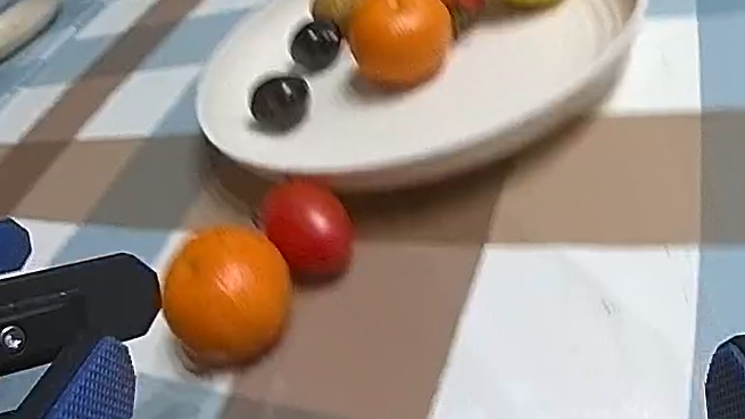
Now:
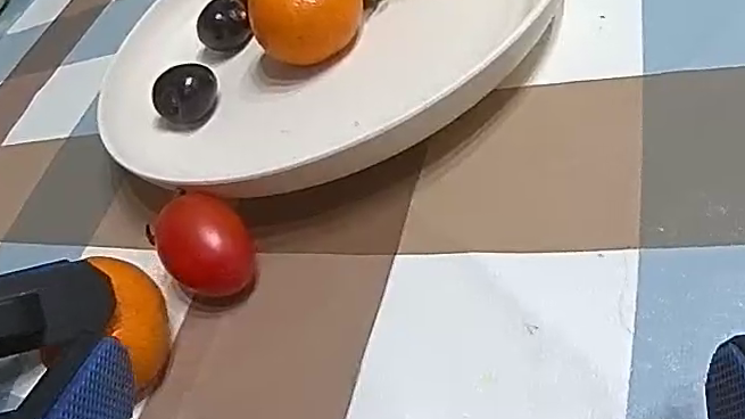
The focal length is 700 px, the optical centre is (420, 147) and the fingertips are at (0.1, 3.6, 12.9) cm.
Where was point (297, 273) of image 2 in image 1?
[390, 259]
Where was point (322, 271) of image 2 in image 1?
[414, 258]
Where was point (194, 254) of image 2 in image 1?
[302, 233]
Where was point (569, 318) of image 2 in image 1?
[643, 301]
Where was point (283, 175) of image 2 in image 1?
[383, 173]
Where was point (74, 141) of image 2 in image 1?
[156, 140]
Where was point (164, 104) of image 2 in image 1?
[261, 107]
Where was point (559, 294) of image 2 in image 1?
[633, 282]
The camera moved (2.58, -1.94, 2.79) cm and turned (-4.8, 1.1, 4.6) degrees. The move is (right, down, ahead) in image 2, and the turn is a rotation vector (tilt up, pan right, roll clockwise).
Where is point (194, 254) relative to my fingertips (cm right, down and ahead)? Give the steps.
Match in image 1: (302, 233)
Lens distortion: too large to triangulate
Depth by eye ≈ 19.8 cm
Right of the camera ≈ -6.7 cm
Down from the camera ≈ 3.1 cm
From the fingertips = (right, down, depth) − fingertips = (-6.7, 3.1, 19.8) − (0.1, 3.6, 12.9) = (-6.8, -0.5, 6.9) cm
Between the fingers? no
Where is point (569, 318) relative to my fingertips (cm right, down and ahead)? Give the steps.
Match in image 1: (643, 301)
Lens distortion: small
Corrected for the turn = (643, 301) rotated by (4.8, -1.1, -4.6) degrees = (634, 222)
Disparity in y = 222 − 318 = -96 px
Pixels from centre = 222 − 147 = 75 px
Depth = (focal length × move down − pixels from centre × move ahead) ÷ disparity = (700 × (-1.94) − 75 × 2.79) ÷ (-96) = (-1358 − 209.25) ÷ (-96) = -1567.25 ÷ (-96) = 16.3 cm
Right of the camera = (x − centre x) × depth ÷ focal length = (569 − 420) × 16.3 ÷ 700 = 3.5 cm
Down from the camera = (y − centre y) × depth ÷ focal length = (318 − 147) × 16.3 ÷ 700 = 4.0 cm
From the fingertips = (right, down, depth) − fingertips = (3.5, 4.0, 16.3) − (0.1, 3.6, 12.9) = (3.4, 0.4, 3.4) cm
Between the fingers? no
